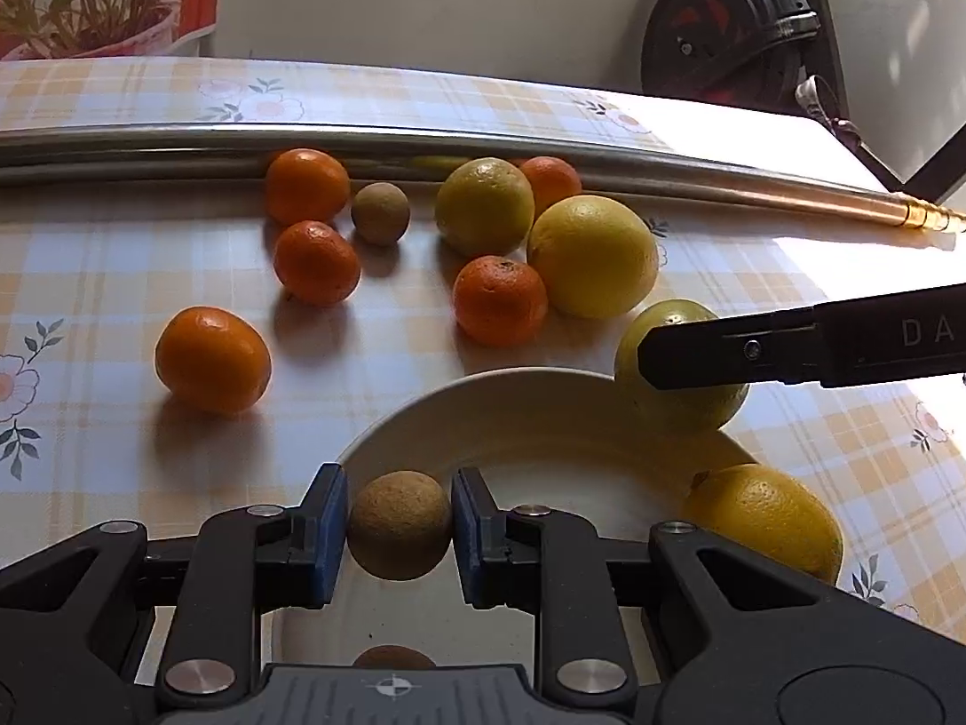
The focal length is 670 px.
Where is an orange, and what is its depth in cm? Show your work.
Location: (212, 358)
Edges: (161, 334), (266, 387)
Apparent size = sqrt((266 - 161)**2 + (387 - 334)**2) = 118 px
True size ~ 3.9 cm
Distance = focal length * true size / apparent size = 670 * 3.9 / 118 = 22.1 cm
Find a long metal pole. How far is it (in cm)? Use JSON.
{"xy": [114, 154], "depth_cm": 28.7}
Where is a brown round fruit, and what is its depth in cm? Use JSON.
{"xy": [399, 514], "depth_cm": 13.9}
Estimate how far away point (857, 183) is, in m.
0.515
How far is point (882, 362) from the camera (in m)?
0.114
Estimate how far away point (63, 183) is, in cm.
28.8
